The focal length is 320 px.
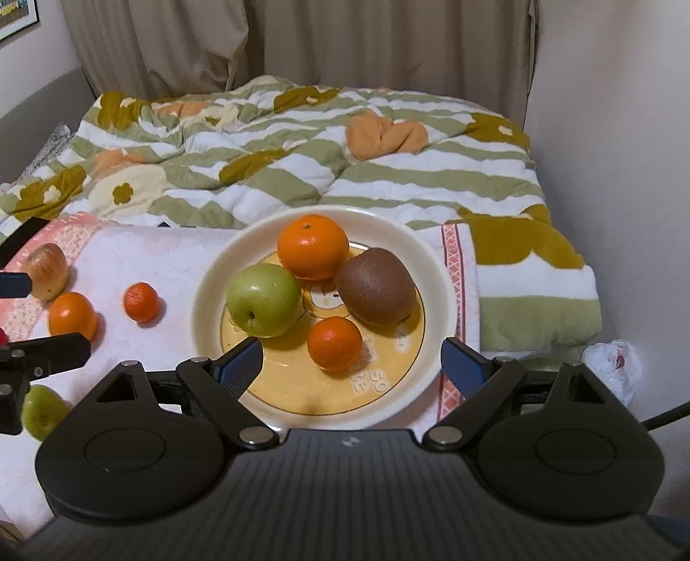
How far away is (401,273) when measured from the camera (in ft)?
0.77

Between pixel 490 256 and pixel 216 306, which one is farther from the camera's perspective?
pixel 490 256

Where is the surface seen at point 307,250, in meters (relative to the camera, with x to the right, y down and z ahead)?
(-0.032, -0.011, 0.250)

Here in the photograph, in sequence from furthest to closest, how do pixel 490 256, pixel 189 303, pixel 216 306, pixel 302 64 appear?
1. pixel 302 64
2. pixel 490 256
3. pixel 216 306
4. pixel 189 303

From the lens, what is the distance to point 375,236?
0.29 meters

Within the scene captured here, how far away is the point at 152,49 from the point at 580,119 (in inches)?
65.96

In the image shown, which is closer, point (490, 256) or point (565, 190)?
point (490, 256)

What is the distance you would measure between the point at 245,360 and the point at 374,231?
0.20m

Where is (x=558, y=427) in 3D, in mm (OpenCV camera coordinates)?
(44, 34, 51)

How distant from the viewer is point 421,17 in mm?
946

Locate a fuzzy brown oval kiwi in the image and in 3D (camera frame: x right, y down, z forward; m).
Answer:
(375, 286), at (0.019, 0.015, 0.229)

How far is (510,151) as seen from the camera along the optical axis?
0.74 m

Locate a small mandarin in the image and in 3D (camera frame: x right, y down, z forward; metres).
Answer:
[335, 343], at (-0.009, 0.050, 0.203)

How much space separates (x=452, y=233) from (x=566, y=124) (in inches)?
30.20

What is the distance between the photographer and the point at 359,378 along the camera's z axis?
0.22 m

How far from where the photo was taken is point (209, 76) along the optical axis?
116.9 centimetres

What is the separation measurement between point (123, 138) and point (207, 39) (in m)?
0.54

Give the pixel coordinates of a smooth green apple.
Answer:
(264, 300)

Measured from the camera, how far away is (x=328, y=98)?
1.06 meters

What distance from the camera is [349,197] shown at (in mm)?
681
